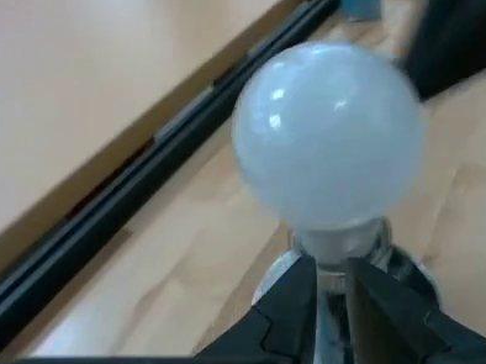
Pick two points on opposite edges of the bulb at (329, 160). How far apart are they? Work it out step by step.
True span ≈ 5.3 cm
Edges: (329, 43), (329, 230)
Apparent span = 230 − 43 = 187 px
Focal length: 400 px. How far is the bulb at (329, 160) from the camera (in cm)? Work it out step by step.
Depth = focal length × true span / apparent span = 400 × 5.3 / 187 = 11.3 cm
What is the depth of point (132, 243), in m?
0.273
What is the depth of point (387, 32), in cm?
42.5
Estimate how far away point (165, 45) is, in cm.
45.7
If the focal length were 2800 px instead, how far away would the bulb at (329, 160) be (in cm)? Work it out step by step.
Depth = focal length × true span / apparent span = 2800 × 5.3 / 187 = 79.4 cm
